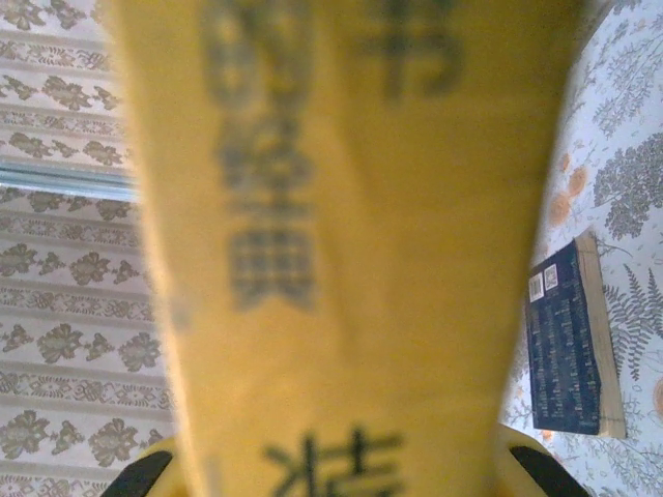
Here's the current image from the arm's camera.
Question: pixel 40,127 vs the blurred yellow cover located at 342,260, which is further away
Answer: pixel 40,127

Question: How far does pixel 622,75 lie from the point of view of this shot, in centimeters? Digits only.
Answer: 39.2

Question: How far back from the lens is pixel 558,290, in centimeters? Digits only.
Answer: 43.7

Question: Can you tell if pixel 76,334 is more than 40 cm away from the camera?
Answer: Yes

